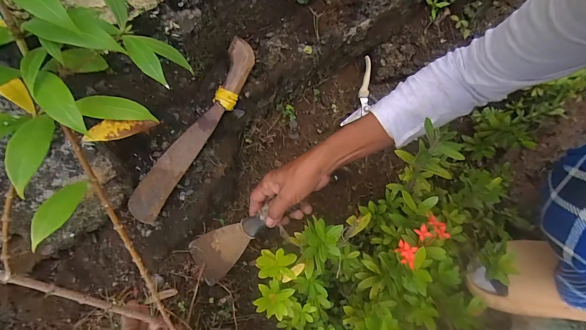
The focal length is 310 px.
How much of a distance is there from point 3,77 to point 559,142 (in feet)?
2.83

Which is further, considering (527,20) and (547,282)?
(547,282)

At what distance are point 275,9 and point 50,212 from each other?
1.597 feet

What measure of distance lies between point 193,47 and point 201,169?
0.20 meters

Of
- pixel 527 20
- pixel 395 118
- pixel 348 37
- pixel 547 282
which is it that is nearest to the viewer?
pixel 527 20

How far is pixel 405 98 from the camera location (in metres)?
0.39

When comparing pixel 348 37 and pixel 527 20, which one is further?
pixel 348 37

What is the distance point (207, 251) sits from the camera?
463mm

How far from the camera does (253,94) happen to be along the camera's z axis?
0.52m

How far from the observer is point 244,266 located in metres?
0.50

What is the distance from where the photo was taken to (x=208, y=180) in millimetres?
507

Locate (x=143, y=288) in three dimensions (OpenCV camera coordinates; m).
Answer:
(-0.235, 0.193, 0.483)

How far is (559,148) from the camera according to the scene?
0.65 meters

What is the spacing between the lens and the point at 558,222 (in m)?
0.23

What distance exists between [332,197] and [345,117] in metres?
0.18

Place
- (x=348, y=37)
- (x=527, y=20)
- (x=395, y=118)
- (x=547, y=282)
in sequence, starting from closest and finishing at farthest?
1. (x=527, y=20)
2. (x=395, y=118)
3. (x=547, y=282)
4. (x=348, y=37)

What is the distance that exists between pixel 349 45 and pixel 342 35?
4.3 cm

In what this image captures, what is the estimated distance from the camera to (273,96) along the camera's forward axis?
562mm

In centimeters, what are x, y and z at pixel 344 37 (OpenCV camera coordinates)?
(9.3, -23.2, 56.2)

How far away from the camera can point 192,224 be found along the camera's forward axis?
1.618 feet

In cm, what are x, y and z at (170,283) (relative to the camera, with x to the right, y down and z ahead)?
(-19.5, 18.9, 49.1)

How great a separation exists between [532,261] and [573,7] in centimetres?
38.2

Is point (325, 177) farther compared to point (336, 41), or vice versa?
point (336, 41)
